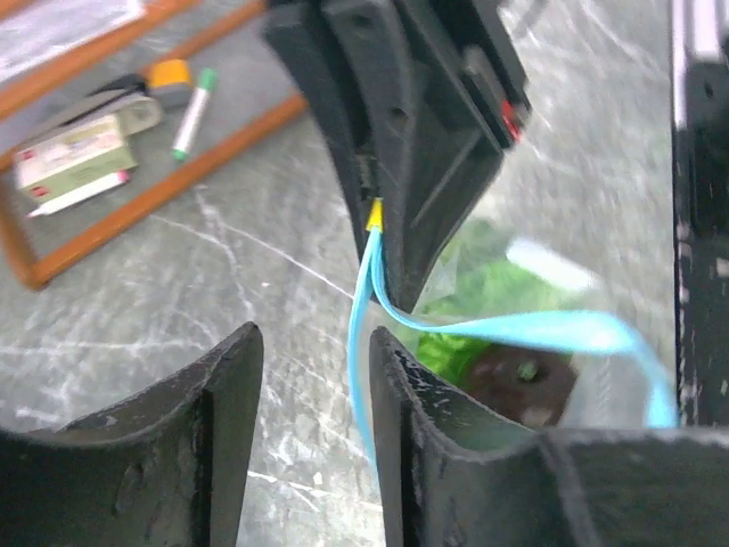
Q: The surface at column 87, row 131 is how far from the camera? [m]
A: 0.490
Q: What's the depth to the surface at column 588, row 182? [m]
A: 0.467
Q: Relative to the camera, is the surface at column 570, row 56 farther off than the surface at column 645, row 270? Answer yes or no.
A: Yes
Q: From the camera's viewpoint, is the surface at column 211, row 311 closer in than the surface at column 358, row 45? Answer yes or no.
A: No
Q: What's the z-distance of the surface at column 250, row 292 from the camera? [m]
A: 0.457
